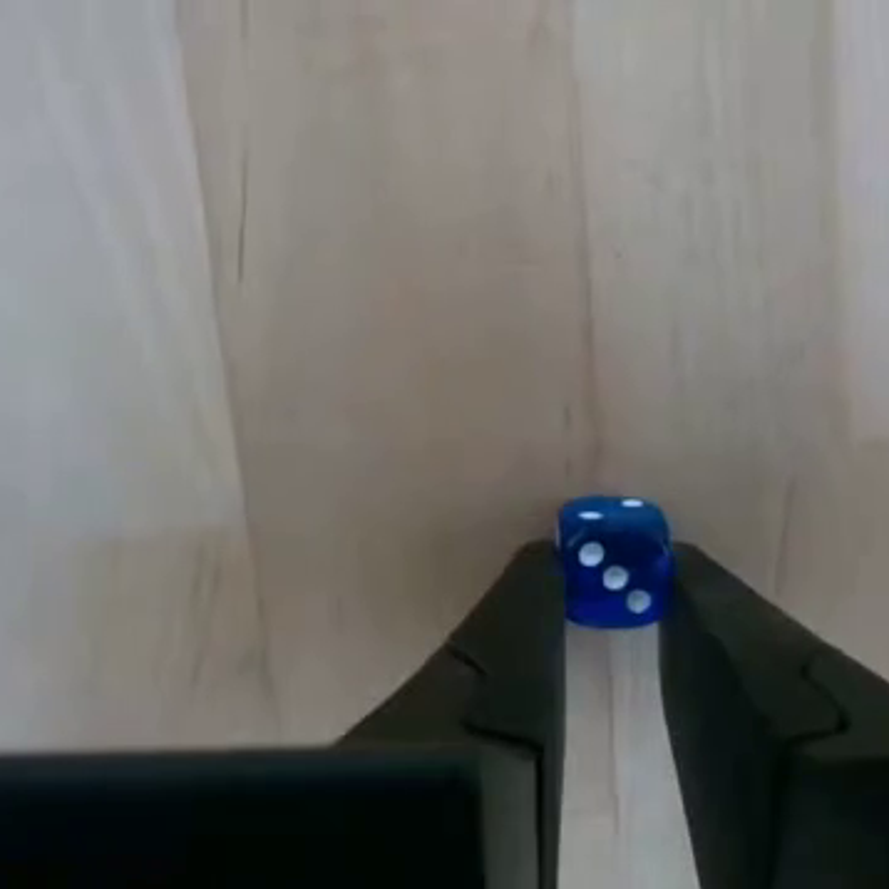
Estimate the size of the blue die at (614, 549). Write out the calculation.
True span ≈ 1.6 cm
Opposite edges: (614, 497), (614, 627)
Apparent span = 627 - 497 = 130 px
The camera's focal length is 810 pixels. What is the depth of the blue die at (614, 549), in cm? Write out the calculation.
Distance from the camera = focal length × true span / apparent span = 810 × 1.6 / 130 = 10.0 cm
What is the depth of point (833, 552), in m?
0.106
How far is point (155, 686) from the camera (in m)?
0.104
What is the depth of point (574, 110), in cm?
9.4
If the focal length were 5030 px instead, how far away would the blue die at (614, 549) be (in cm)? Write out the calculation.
Distance from the camera = focal length × true span / apparent span = 5030 × 1.6 / 130 = 61.9 cm
